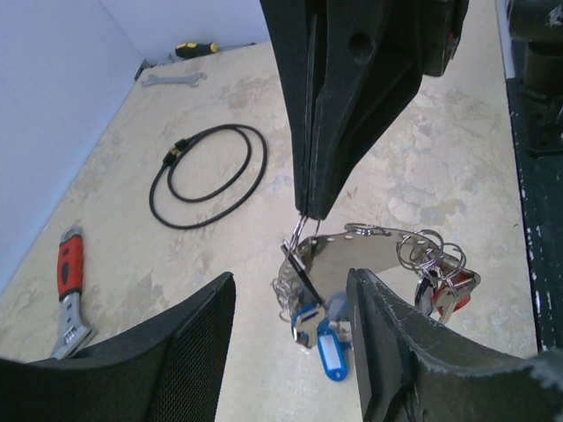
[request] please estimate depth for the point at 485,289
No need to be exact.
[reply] 32 cm
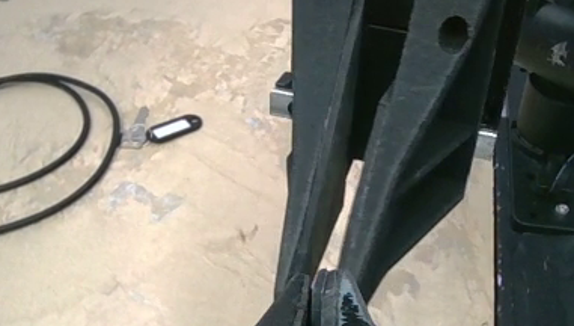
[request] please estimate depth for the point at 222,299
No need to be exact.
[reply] 44 cm
